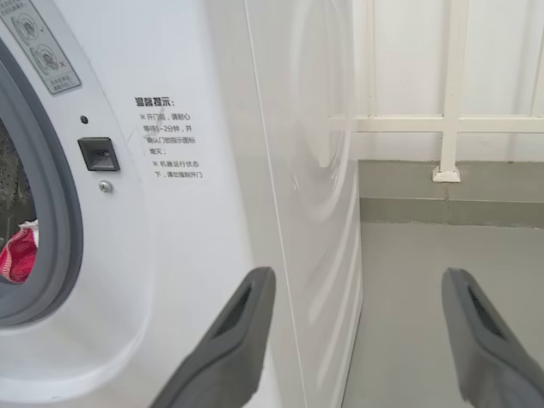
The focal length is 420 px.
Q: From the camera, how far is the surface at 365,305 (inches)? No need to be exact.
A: 31 in.
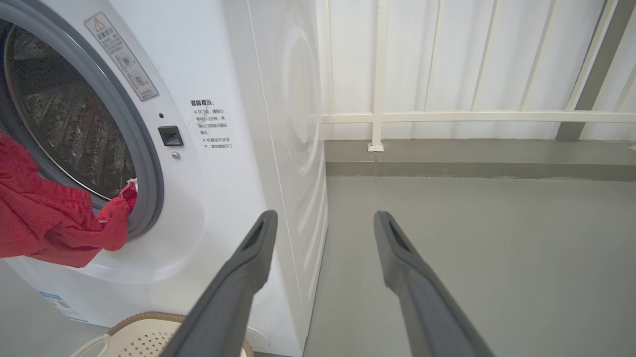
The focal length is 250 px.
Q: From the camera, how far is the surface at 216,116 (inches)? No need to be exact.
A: 9 in.
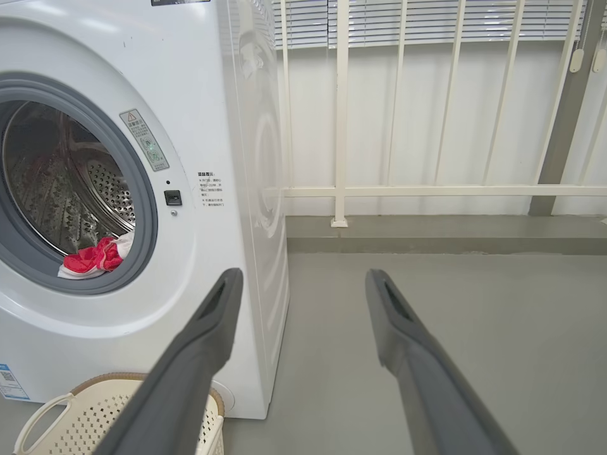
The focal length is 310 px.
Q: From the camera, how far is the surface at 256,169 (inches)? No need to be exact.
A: 20 in.
